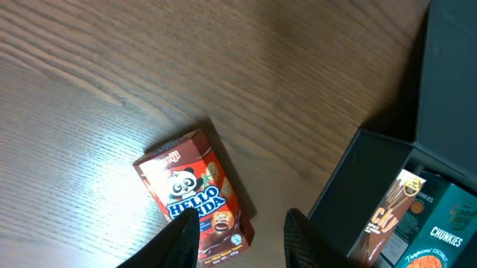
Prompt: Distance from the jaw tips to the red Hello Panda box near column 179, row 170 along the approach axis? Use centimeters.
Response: 12.7 cm

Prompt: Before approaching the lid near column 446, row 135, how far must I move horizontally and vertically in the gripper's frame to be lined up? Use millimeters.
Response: 207 mm right, 34 mm down

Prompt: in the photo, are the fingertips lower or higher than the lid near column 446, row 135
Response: Lower

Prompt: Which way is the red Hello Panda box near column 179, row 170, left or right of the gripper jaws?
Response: Left

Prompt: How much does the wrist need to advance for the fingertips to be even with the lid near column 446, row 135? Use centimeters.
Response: 14.5 cm

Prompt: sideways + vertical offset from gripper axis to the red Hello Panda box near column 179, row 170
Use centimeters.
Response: 5.8 cm left, 6.4 cm down

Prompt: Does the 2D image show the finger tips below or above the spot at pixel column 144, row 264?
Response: Above

